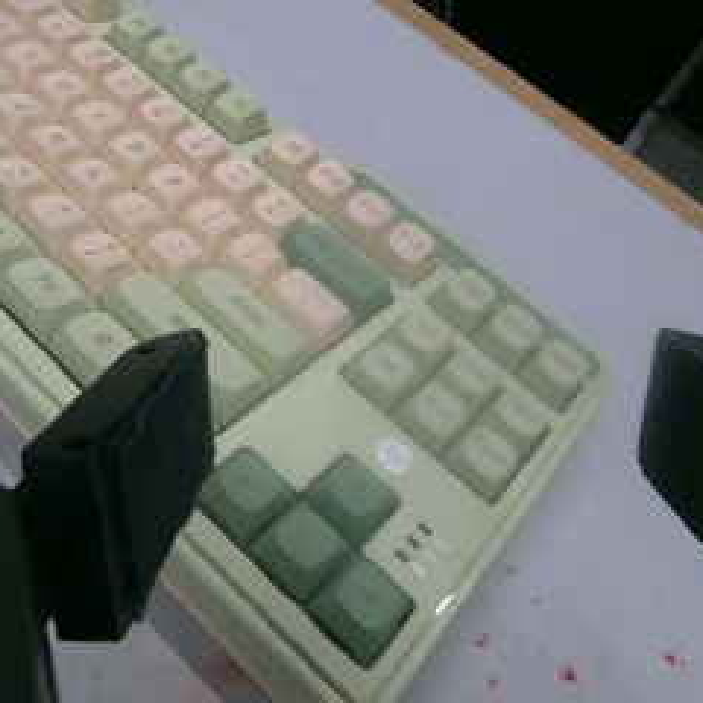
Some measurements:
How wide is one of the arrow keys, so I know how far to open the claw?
17 millimetres
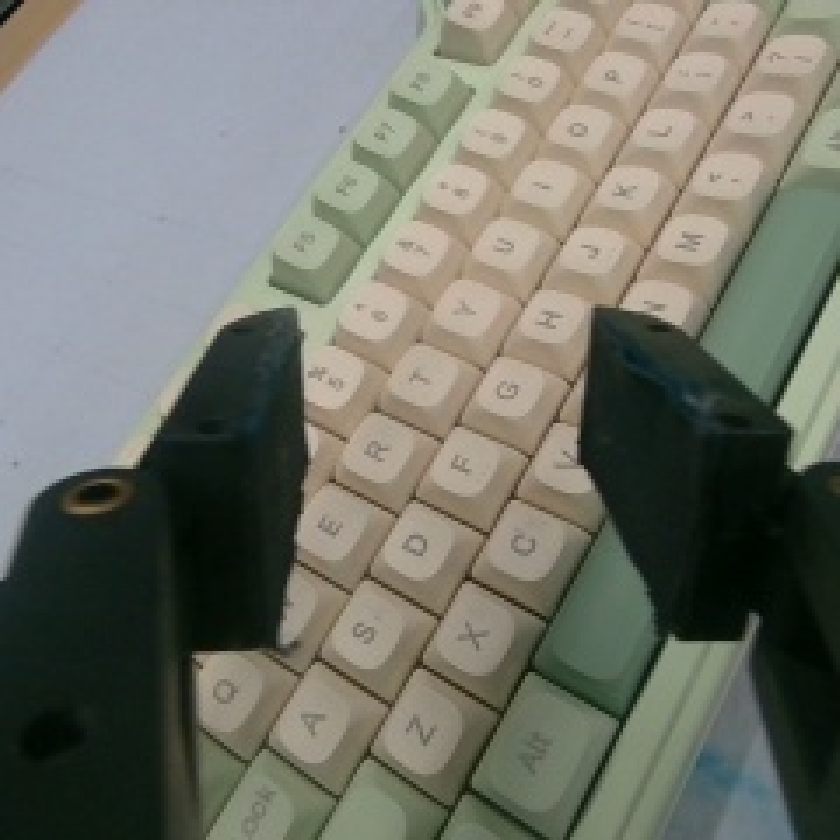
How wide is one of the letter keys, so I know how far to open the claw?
16 millimetres
